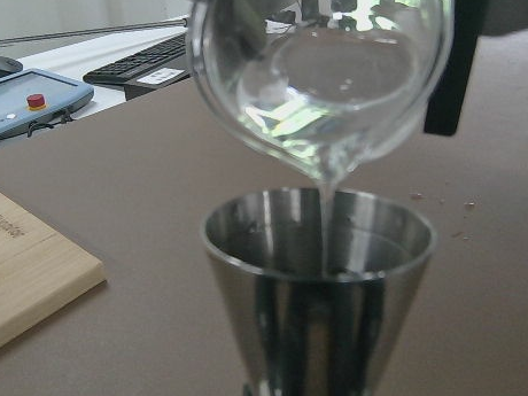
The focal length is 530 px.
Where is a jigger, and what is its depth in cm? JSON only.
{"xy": [318, 294], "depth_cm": 8.8}
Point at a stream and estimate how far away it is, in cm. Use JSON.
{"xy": [325, 198], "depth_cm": 12.4}
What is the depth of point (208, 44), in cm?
11.1
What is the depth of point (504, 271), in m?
0.406
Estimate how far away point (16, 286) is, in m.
0.388
